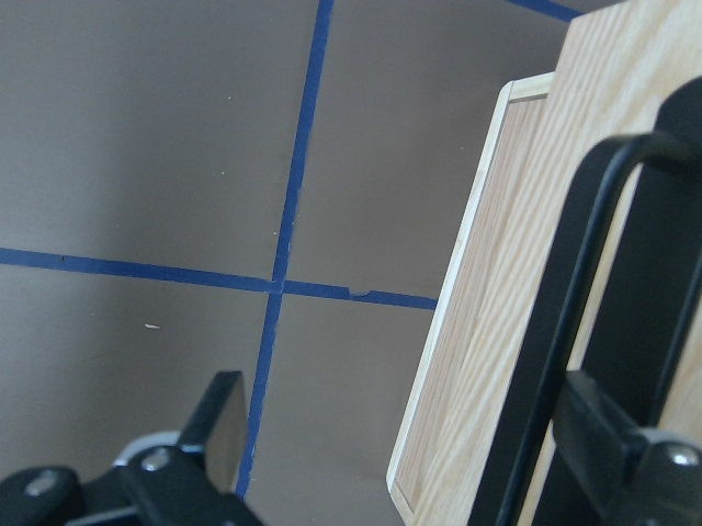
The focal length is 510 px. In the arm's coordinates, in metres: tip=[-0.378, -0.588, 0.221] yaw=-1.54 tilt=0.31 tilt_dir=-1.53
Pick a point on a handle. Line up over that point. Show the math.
Handle: at (572, 328)
Going straight down, the gripper lands at: (289, 257)
Offset right in the picture ≈ 0.036 m
Offset up in the picture ≈ 0.026 m, after correcting for the viewing angle (in raw pixels, the point is below the landing spot)
Picture right, in the arm's axes = (cos(yaw), sin(yaw)) = (cos(-1.54), sin(-1.54)) = (0.031, -1.000)
Picture up, in the arm's axes = (-sin(yaw), cos(yaw)) = (1.000, 0.031)
Move = offset right · picture right + offset up · picture up = 0.036 · (0.031, -1.000) + 0.026 · (1.000, 0.031) = (0.027, -0.035) m
Goal = tip + move = (-0.378, -0.588) + (0.027, -0.035) = (-0.351, -0.623) m
Length of the move = √(0.027² + (-0.035)²) = 0.044 m
Already lined up (within 0.02 m)? 0.044 ≥ 0.02, so no
